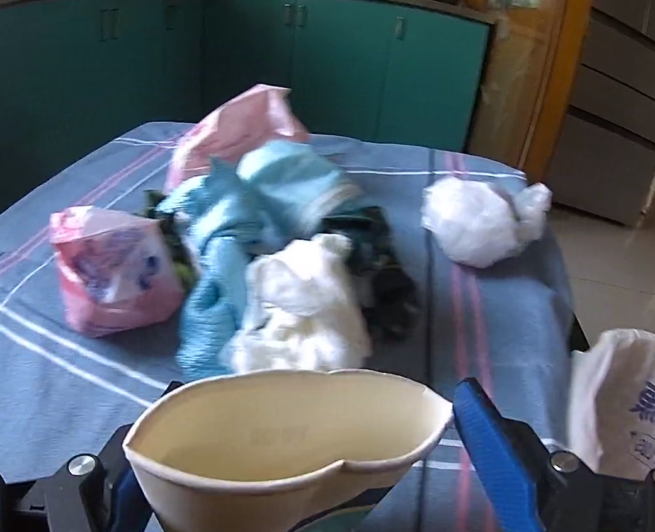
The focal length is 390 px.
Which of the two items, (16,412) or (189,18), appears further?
(189,18)

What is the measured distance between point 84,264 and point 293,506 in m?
0.18

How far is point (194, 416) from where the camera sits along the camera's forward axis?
8.7 cm

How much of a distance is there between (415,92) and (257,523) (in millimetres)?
1803

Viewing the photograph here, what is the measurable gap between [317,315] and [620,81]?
6.231 ft

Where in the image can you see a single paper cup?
(281, 479)

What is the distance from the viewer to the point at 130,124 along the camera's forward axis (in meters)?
1.14

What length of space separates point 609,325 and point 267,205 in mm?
1244

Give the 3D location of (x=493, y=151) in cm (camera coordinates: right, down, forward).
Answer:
(65.4, -45.8, 139.2)

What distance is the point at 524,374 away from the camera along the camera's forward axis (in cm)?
20.7

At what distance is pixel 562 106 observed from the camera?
3.700ft

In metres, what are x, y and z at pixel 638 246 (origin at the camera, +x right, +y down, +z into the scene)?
(1.578, -0.119, 1.506)

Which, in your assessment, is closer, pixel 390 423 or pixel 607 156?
pixel 390 423

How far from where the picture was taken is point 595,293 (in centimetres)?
113.7

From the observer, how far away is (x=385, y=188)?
1.261ft

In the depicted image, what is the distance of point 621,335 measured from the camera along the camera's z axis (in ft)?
0.80

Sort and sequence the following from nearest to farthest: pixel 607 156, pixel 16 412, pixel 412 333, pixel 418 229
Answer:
pixel 16 412 < pixel 412 333 < pixel 418 229 < pixel 607 156

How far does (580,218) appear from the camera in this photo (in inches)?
63.79
